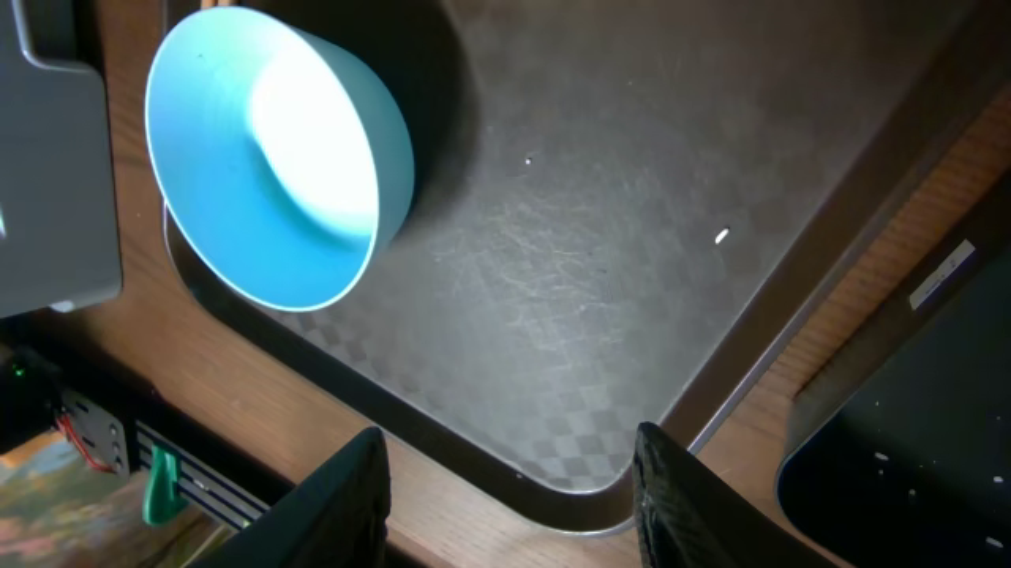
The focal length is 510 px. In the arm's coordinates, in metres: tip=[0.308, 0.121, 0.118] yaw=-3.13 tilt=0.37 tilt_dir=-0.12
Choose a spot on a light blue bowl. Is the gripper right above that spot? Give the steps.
Light blue bowl: at (278, 141)
Going straight down, the gripper lands at: (619, 256)
Gap right in the image: about -0.169 m
Gap up in the image: about 0.039 m
Image right, in the arm's axes = (cos(yaw), sin(yaw)) = (cos(-3.13), sin(-3.13)) = (-1.000, -0.012)
Image up, in the arm's axes = (-sin(yaw), cos(yaw)) = (0.012, -1.000)
Move = gap right * image right + gap up * image up = -0.169 * (-1.000, -0.012) + 0.039 * (0.012, -1.000) = (0.169, -0.037) m
Goal = tip + move = (0.308, 0.121) + (0.169, -0.037) = (0.477, 0.084) m
Distance to move = sqrt(0.169^2 + (-0.037)^2) = 0.173 m
Lined up (within 0.02 m)? 0.173 >= 0.02, so no
